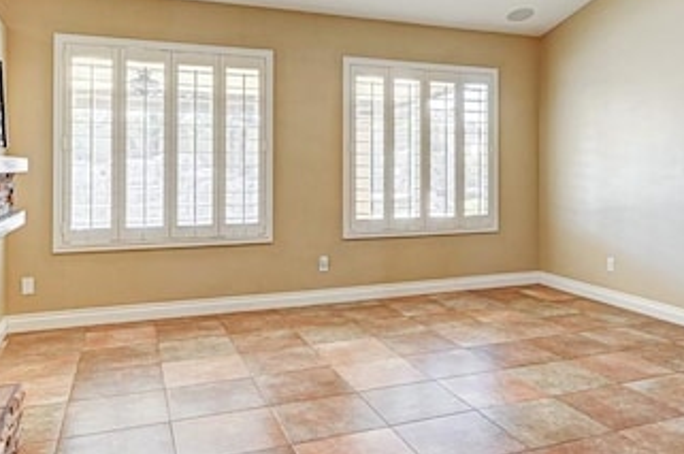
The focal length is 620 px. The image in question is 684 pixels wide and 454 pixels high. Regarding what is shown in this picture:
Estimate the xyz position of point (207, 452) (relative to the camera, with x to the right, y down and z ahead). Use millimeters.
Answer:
(-608, 1038, 3101)

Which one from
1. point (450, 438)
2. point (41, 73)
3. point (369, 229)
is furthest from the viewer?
point (369, 229)

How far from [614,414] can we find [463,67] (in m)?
4.02

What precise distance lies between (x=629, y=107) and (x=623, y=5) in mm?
966

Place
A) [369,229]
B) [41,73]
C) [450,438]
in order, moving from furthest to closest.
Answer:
[369,229] → [41,73] → [450,438]

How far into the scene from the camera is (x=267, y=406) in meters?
3.63

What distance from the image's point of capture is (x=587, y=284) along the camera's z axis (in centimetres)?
611

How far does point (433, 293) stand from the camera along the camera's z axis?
6.40 meters

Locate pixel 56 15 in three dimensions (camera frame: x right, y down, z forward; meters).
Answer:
(-2.29, -1.73, 5.09)

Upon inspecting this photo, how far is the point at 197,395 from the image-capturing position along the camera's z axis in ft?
12.6

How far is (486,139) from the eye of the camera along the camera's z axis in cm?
649

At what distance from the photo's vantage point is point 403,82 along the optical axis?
6.09m

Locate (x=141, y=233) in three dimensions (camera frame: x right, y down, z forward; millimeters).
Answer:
(-1665, 24, 5452)

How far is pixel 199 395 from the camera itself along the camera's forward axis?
12.6ft

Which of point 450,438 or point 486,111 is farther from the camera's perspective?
point 486,111

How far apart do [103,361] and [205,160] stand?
1864 millimetres

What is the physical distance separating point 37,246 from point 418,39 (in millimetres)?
3916

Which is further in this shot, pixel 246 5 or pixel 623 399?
pixel 246 5

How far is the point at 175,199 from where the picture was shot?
5504 mm

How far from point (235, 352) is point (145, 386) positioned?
2.48ft

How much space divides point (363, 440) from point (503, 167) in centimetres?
416

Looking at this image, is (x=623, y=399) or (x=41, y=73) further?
(x=41, y=73)

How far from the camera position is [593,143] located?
5871mm
